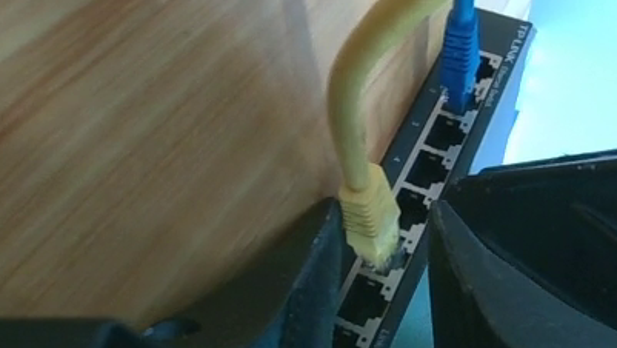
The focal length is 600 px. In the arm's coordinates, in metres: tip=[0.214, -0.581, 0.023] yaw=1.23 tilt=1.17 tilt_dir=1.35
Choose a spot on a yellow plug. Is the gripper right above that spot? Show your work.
Yellow plug: at (370, 210)
Going straight down, the gripper lands at: (381, 213)
Offset right in the image ≈ -0.008 m
Offset up in the image ≈ 0.011 m
Image right, in the arm's axes = (cos(yaw), sin(yaw)) = (cos(1.23), sin(1.23)) = (0.334, 0.942)
Image up, in the arm's axes = (-sin(yaw), cos(yaw)) = (-0.942, 0.334)
Move = offset right * image right + offset up * image up = -0.008 * (0.334, 0.942) + 0.011 * (-0.942, 0.334) = (-0.013, -0.004) m
Target = tip + move = (0.214, -0.581) + (-0.013, -0.004) = (0.201, -0.585) m
Distance to move = sqrt((-0.013)^2 + (-0.004)^2) = 0.014 m
Lined up (within 0.02 m)? 0.014 < 0.02, so yes
